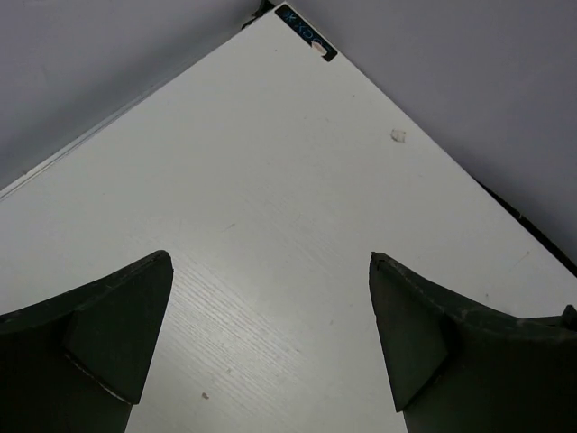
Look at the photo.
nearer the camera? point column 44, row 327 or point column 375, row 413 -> Point column 44, row 327.
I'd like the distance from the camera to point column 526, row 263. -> 56cm.
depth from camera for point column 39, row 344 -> 7cm.
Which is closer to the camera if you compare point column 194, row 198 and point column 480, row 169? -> Point column 194, row 198.
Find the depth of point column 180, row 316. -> 34cm.
